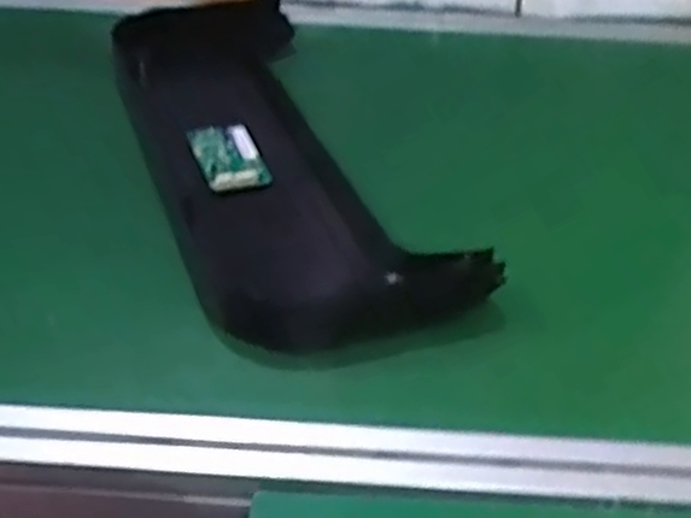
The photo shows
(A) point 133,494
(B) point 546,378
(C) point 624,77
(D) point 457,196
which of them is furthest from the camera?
(D) point 457,196

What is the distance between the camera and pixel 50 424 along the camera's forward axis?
1.698 ft

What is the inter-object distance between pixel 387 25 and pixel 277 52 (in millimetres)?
197

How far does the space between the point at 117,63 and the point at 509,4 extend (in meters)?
0.465

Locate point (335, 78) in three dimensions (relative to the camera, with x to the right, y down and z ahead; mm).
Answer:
(-12, -231, 1177)

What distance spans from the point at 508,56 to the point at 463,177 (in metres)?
0.272

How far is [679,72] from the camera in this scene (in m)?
1.076

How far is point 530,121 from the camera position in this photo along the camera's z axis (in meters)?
1.204

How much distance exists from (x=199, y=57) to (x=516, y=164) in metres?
0.515

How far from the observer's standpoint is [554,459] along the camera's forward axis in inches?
20.46

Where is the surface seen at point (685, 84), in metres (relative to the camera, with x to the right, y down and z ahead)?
(0.397, -0.203, 1.083)

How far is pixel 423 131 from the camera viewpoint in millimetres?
1273

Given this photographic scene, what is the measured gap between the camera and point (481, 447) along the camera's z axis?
1.708 feet

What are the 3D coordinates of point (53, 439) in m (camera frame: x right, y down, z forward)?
(-0.163, 0.101, 0.510)

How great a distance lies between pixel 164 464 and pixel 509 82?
789 millimetres

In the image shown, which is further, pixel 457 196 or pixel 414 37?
pixel 457 196

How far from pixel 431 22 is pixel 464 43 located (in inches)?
2.21

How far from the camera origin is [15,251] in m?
0.973

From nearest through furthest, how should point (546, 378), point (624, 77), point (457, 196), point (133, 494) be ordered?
1. point (133, 494)
2. point (546, 378)
3. point (624, 77)
4. point (457, 196)

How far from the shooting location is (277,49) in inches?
36.47

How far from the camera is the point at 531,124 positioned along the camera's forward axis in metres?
1.209

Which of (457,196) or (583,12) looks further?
(457,196)
